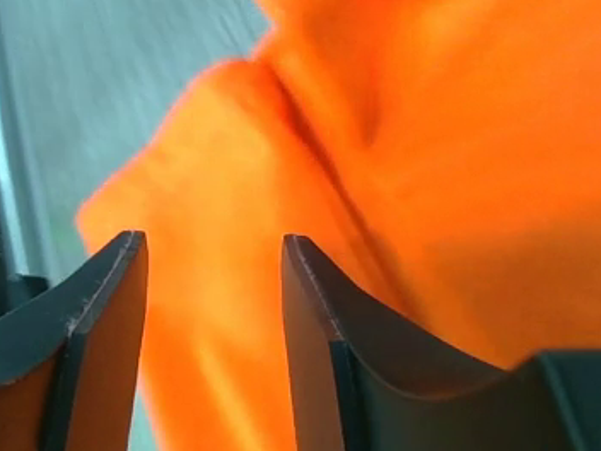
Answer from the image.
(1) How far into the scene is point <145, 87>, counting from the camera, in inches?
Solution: Roughly 9.5 inches.
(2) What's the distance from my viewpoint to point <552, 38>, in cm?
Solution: Roughly 15.0 centimeters.
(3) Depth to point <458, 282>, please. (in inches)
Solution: Roughly 6.2 inches.
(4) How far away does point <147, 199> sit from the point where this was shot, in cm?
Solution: Roughly 21.1 centimeters.
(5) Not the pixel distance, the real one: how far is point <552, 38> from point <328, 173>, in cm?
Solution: Roughly 6.3 centimeters.
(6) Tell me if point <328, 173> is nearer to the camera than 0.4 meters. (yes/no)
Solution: Yes.
